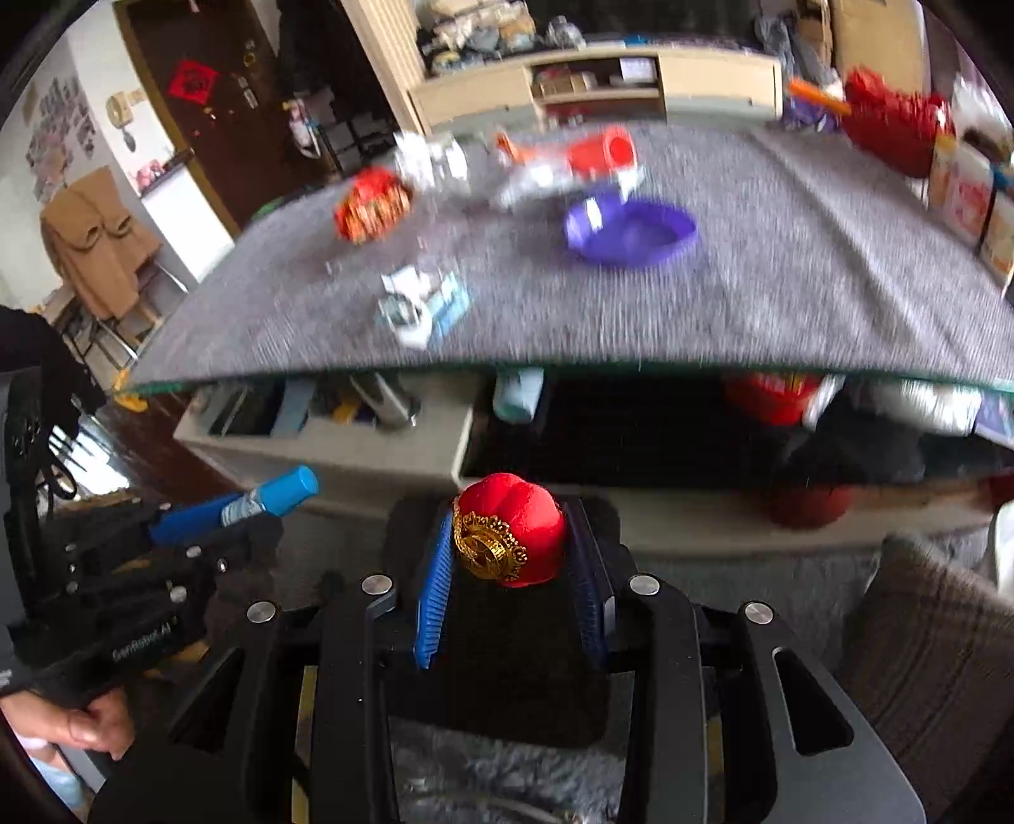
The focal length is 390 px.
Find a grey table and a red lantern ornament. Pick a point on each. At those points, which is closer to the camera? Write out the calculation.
Grey table: pixel (760, 305), depth: about 15.4 cm
Red lantern ornament: pixel (514, 527), depth: about 10.3 cm
Comparison: 10.3 < 15.4
Answer: red lantern ornament
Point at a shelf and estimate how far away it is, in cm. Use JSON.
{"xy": [329, 438], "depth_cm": 40.3}
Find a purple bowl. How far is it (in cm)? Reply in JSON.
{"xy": [631, 231], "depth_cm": 21.1}
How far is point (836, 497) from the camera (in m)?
0.269
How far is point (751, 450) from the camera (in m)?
0.293
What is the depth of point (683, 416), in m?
0.328
